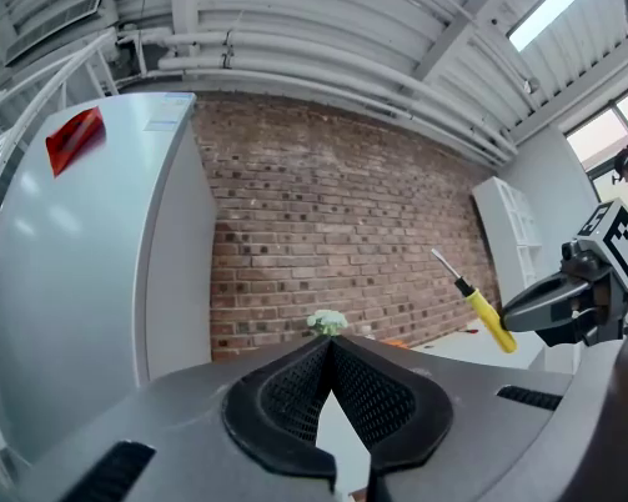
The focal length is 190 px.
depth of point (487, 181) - 126.8 cm
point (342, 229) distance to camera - 102.4 cm
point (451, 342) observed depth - 85.1 cm
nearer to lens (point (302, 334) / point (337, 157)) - point (302, 334)
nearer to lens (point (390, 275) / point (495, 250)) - point (390, 275)
